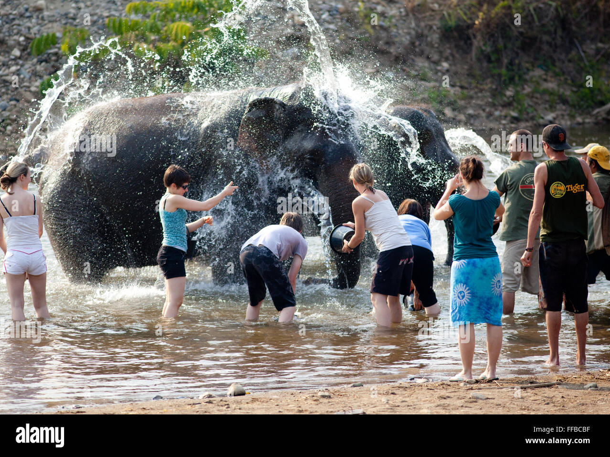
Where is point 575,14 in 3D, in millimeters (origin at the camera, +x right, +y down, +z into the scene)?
(9899, -7844, 28356)

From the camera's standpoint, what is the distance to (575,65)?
27.7 meters

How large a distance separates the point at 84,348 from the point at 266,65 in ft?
57.3

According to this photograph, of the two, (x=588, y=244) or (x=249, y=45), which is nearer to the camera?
(x=588, y=244)

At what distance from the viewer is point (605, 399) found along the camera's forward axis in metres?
4.50

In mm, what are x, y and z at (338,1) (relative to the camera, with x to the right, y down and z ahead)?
(1112, -7660, 26097)

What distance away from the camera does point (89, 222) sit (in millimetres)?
9243

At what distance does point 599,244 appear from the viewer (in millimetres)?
6937

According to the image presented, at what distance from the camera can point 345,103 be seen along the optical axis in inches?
337

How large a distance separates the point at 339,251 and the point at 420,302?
1.18 meters

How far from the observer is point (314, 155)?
833 cm

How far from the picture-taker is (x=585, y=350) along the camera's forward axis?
20.2 ft

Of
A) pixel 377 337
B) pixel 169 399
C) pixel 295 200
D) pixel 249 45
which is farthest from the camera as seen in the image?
pixel 249 45

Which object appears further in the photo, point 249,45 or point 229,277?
point 249,45

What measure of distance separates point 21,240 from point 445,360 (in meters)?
3.89

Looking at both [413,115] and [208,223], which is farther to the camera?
[413,115]

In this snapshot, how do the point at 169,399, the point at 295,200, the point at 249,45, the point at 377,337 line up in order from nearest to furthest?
the point at 169,399 < the point at 377,337 < the point at 295,200 < the point at 249,45

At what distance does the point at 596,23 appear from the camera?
2869cm

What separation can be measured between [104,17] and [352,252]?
18.9 m

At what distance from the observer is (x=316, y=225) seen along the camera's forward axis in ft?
30.6

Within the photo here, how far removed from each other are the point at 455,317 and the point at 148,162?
4.90m

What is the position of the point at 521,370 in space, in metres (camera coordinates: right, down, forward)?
(1.54, 1.01, 5.51)

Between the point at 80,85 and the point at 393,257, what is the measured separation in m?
15.8
